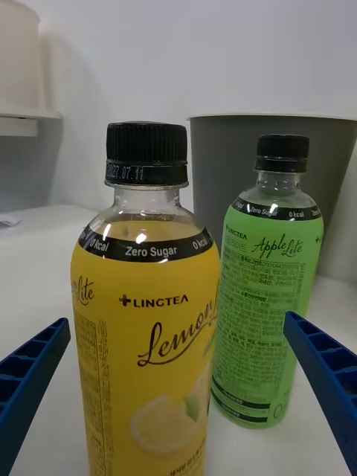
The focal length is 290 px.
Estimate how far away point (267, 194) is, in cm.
17.6
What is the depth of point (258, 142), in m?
0.179
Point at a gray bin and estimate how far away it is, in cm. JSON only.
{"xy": [223, 163], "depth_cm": 31.6}
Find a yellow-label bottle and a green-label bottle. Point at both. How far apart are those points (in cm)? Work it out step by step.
Yellow-label bottle: at (145, 335), depth ≈ 10.3 cm
Green-label bottle: at (268, 297), depth ≈ 17.7 cm
Offset across the image ≈ 6.7 cm
Depth offset = 17.7 − 10.3 = 7.4 cm
Straight-line distance = √(offset across the image² + depth offset²) = √(6.7² + 7.4²) = 10.0 cm
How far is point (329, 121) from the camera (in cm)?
26.7
